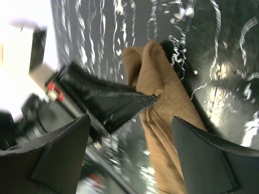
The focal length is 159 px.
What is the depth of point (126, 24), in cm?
27.9
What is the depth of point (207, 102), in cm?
19.6
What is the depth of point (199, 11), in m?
0.182
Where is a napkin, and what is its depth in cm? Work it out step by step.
Position in the image: (164, 101)
Edges: (142, 124), (196, 109)
Apparent size = √((196 − 142)² + (124 − 109)²) = 56 px
Actual size ≈ 7.9 cm
Depth = focal length × actual size ÷ apparent size = 159 × 7.9 ÷ 56 = 22.4 cm
